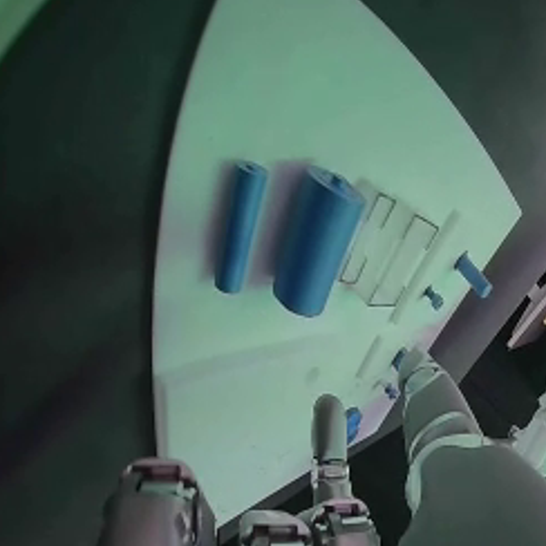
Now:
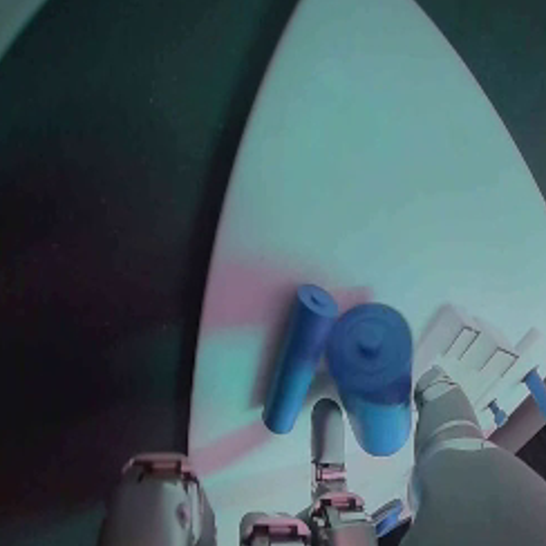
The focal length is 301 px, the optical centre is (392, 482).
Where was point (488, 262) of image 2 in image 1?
[397, 142]
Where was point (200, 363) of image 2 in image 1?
[167, 234]
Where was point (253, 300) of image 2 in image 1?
[208, 178]
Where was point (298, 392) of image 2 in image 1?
[246, 249]
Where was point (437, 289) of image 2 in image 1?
[354, 167]
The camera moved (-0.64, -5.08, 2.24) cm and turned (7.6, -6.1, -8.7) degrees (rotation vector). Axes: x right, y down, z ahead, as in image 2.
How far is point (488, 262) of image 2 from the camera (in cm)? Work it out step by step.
Same point in image 1: (397, 142)
Lens distortion: too large to triangulate
Depth ≈ 12.9 cm
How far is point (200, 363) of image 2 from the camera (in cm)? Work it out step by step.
Same point in image 1: (167, 234)
Lens distortion: too large to triangulate
Depth ≈ 8.7 cm
